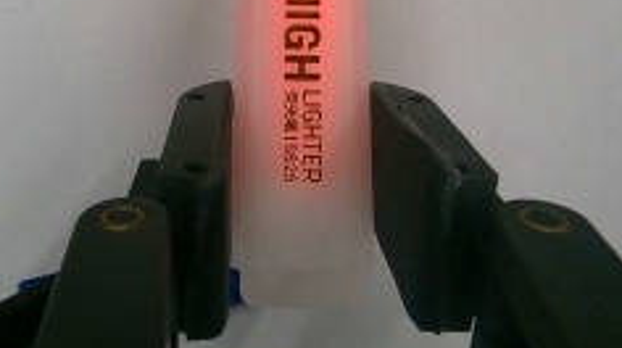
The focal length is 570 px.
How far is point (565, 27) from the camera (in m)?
0.166
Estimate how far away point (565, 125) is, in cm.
15.5
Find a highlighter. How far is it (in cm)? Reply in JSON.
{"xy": [301, 220], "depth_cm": 9.2}
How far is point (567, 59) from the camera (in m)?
0.162
